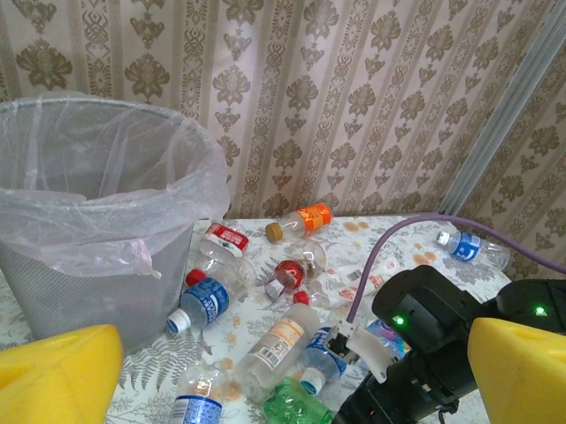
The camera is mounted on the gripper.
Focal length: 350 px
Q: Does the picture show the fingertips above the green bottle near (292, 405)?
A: Yes.
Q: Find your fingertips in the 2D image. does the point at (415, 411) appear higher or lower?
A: The point at (415, 411) is lower in the 2D image.
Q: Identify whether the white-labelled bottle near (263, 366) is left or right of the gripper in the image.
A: Left, I think.
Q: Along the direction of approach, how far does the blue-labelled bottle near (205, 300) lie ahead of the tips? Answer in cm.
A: 33.4 cm or so.
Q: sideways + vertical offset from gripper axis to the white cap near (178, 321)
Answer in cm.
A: To center the white cap near (178, 321) on the tool axis, the gripper moves 15.8 cm to the left and 28.5 cm down.
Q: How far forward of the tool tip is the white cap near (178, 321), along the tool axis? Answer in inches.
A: Around 12.0 in to go.
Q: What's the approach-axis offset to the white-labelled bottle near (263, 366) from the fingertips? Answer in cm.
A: Around 25.0 cm forward.
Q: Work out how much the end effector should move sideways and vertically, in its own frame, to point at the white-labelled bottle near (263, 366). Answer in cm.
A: Move 3.2 cm to the left and 30.9 cm down.
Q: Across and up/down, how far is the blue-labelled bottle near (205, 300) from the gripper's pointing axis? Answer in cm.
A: To center the blue-labelled bottle near (205, 300) on the tool axis, the gripper moves 12.3 cm to the left and 27.0 cm down.
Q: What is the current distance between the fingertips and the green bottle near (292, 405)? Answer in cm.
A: Close to 38.9 cm.
